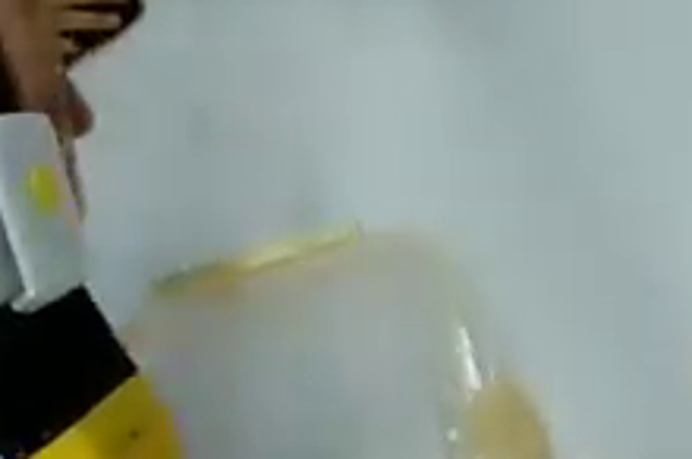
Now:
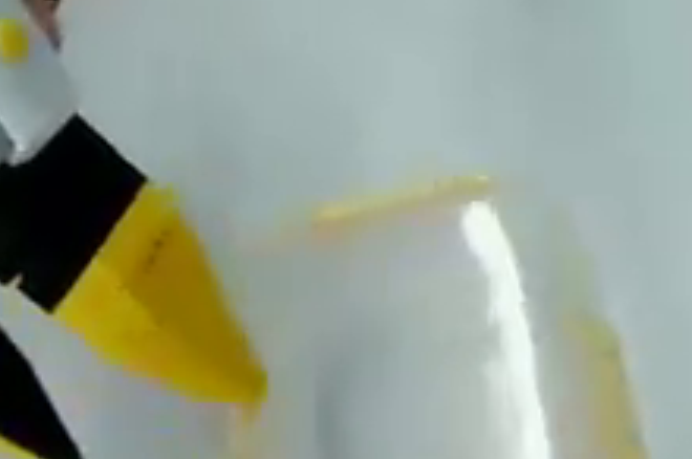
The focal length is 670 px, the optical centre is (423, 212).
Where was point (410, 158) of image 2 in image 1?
[344, 239]
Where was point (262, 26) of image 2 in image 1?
[203, 115]
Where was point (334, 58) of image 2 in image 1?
[271, 141]
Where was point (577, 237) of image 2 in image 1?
[530, 312]
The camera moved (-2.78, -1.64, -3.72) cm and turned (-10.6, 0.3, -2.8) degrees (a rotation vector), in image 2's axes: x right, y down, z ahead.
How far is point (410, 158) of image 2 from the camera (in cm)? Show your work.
Same point in image 1: (344, 239)
Lens distortion: small
Without the rotation = (344, 239) rotated by (10.6, -0.3, 2.8) degrees = (341, 110)
Parallax in x = 341 - 410 = -69 px
Pixels from centre = 341 - 423 = -82 px
Depth = (focal length * move right - pixels from centre * move ahead) / parallax = (670 * (-2.78) - (-82) * (-3.72)) / (-69) = (-1862.6 - 305.04) / (-69) = -2167.64 / (-69) = 31.4 cm
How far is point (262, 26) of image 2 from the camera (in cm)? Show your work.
Same point in image 1: (203, 115)
Lens distortion: too large to triangulate
Depth by eye ≈ 39.5 cm
